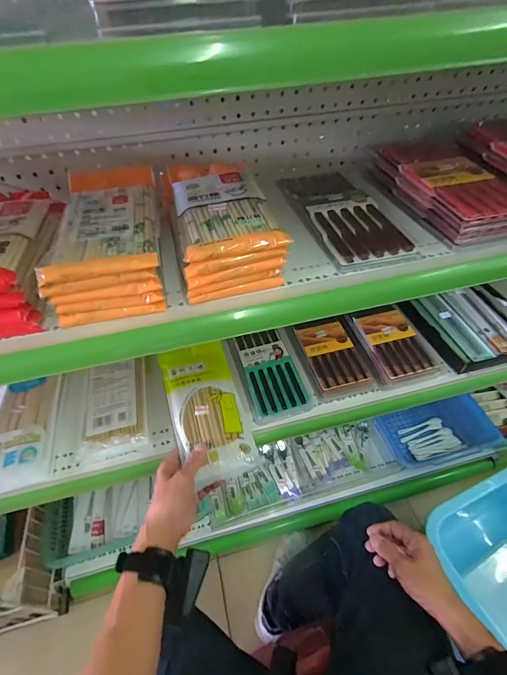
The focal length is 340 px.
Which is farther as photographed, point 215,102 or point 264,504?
point 264,504

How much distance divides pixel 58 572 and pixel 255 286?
91.4 cm

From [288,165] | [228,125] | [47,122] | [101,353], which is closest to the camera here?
[47,122]

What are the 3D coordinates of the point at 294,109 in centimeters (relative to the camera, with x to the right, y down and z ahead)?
(7.1, -39.2, 58.1)

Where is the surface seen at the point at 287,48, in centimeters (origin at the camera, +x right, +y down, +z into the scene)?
(5.4, -46.3, 54.0)

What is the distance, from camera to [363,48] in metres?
0.546

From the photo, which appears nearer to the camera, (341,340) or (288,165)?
(288,165)

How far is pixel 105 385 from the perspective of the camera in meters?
0.677

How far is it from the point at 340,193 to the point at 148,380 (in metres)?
0.505

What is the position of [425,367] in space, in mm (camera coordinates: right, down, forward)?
(341, 60, 669)

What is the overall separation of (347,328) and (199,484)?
461 millimetres

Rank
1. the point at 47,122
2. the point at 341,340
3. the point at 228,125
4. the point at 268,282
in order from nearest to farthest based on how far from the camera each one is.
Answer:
the point at 268,282, the point at 47,122, the point at 228,125, the point at 341,340

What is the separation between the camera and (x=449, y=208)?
0.451m

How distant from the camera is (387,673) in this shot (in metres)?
0.429

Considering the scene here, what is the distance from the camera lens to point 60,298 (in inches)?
13.79

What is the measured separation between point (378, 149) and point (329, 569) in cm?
76.3

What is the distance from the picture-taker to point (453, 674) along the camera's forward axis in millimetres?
413

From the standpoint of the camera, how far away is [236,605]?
91.9cm

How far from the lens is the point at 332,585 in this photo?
2.061 feet

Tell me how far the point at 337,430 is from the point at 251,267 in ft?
2.582

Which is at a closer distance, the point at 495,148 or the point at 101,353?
the point at 495,148

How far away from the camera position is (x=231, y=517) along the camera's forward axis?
885 mm

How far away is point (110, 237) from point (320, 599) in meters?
0.754
